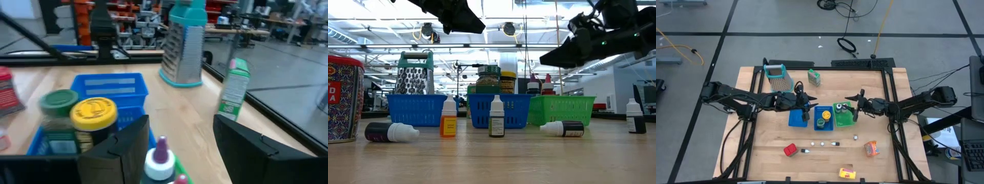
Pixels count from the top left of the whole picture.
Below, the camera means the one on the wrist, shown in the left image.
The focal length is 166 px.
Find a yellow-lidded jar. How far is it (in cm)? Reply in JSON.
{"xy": [92, 113], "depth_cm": 18.3}
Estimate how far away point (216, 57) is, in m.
3.502
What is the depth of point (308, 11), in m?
3.987
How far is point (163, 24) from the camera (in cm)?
215.6
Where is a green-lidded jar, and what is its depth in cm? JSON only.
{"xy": [58, 102], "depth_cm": 19.6}
